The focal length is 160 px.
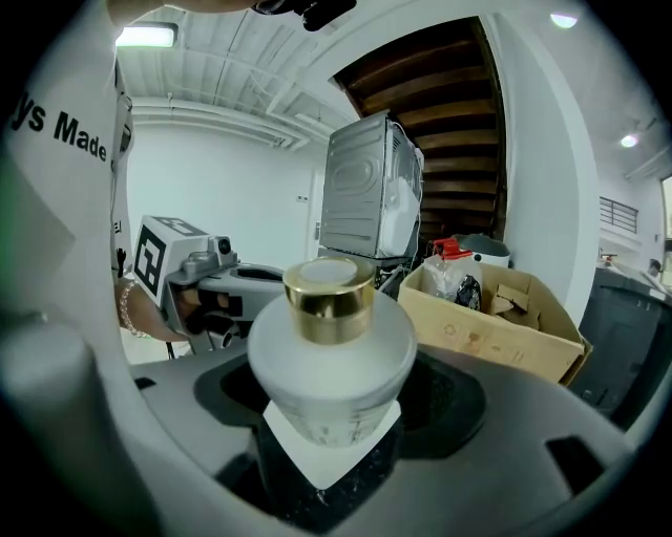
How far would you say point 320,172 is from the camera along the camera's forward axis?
260.0 cm

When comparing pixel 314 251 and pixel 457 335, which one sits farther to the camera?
pixel 314 251

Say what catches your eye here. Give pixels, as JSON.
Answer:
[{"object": "gold cap", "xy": [330, 298]}]

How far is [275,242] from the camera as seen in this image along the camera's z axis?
2384 millimetres

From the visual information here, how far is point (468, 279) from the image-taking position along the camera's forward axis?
1.569 feet

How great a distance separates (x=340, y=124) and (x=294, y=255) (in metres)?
2.10

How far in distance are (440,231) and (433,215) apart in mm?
242

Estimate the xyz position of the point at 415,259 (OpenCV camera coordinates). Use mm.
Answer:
(576, -51, 1087)

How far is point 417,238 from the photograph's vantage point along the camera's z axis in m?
1.02

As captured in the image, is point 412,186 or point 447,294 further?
point 412,186

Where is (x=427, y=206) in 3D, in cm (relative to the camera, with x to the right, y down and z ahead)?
(120.1, -79.2, 184.1)

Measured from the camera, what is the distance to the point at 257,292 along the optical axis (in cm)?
12.6

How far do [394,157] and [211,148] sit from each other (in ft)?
7.38

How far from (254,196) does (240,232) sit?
21.48 inches

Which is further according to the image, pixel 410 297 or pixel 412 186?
pixel 412 186

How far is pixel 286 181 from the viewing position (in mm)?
2262

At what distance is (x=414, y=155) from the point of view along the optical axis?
0.89 metres

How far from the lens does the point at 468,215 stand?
1.64 m
